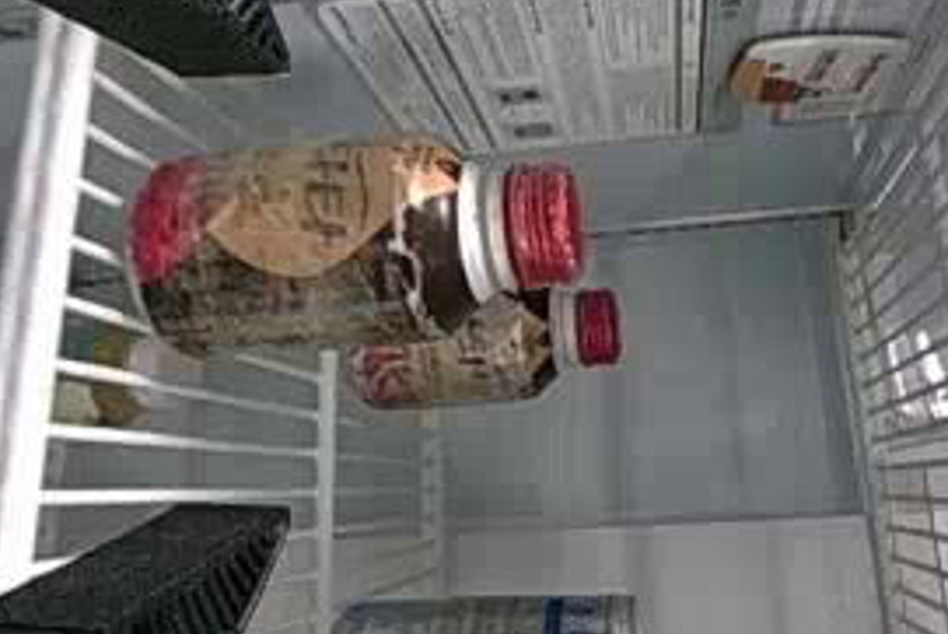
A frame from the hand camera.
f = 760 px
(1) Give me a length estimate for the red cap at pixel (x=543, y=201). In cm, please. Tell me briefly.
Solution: 3.5 cm.
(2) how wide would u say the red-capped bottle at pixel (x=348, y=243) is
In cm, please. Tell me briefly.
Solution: 6.0 cm
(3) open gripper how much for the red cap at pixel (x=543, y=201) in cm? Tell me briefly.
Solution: Looks like 2.0 cm.
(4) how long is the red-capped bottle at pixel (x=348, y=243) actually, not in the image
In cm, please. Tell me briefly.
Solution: Best guess, 12.6 cm.
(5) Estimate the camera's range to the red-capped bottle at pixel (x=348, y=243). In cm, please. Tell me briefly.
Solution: Roughly 20.9 cm.
